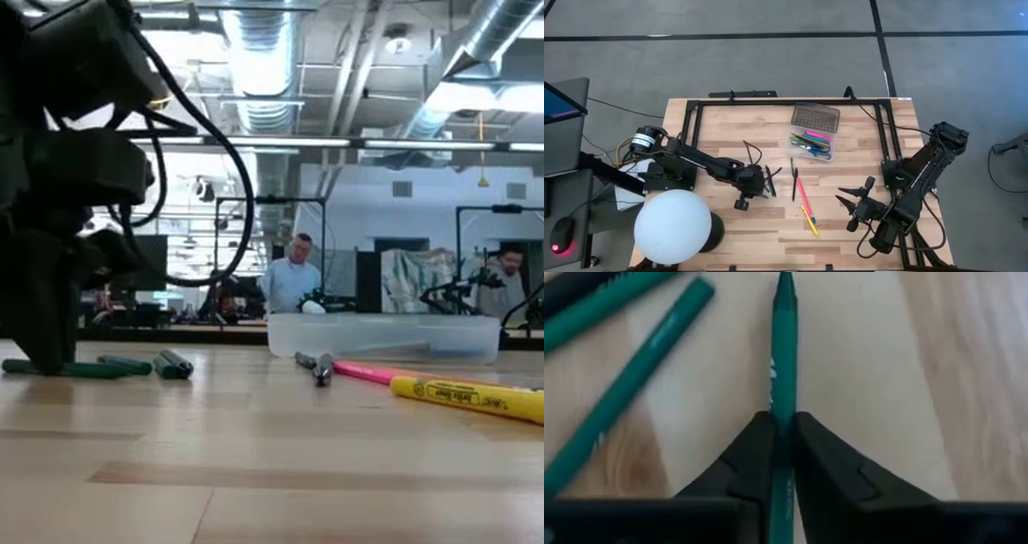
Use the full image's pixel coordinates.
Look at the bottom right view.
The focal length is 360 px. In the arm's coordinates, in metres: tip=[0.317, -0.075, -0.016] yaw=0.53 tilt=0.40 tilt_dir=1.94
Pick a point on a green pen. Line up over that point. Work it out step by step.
Green pen: pixel (782, 345)
Spot straight below the gripper: (786, 432)
Offset right in the picture ~ -0.004 m
Offset up in the picture ~ 0.025 m
Picture right, in the arm's axes = (cos(yaw), sin(yaw)) = (cos(0.53), sin(0.53)) = (0.863, 0.506)
Picture up, in the arm's axes = (-sin(yaw), cos(yaw)) = (-0.506, 0.863)
Move = offset right * picture right + offset up * picture up = -0.004 * (0.863, 0.506) + 0.025 * (-0.506, 0.863) = (-0.016, 0.020) m
Goal = tip + move = (0.317, -0.075) + (-0.016, 0.020) = (0.301, -0.055) m
Length of the move = sqrt((-0.016)**2 + 0.020**2) = 0.026 m
Lined up already (within 0.02 m)? 0.026 >= 0.02, so no
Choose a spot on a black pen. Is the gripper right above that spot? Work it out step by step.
Black pen: pixel (563, 290)
Spot straight below the gripper: (786, 432)
Offset right in the picture ~ -0.062 m
Offset up in the picture ~ 0.040 m
Picture right, in the arm's axes = (cos(yaw), sin(yaw)) = (cos(0.53), sin(0.53)) = (0.863, 0.506)
Picture up, in the arm's axes = (-sin(yaw), cos(yaw)) = (-0.506, 0.863)
Move = offset right * picture right + offset up * picture up = -0.062 * (0.863, 0.506) + 0.040 * (-0.506, 0.863) = (-0.074, 0.003) m
Goal = tip + move = (0.317, -0.075) + (-0.074, 0.003) = (0.243, -0.072) m
Length of the move = sqrt((-0.074)**2 + 0.003**2) = 0.074 m
Lined up (within 0.02 m)? 0.074 >= 0.02, so no
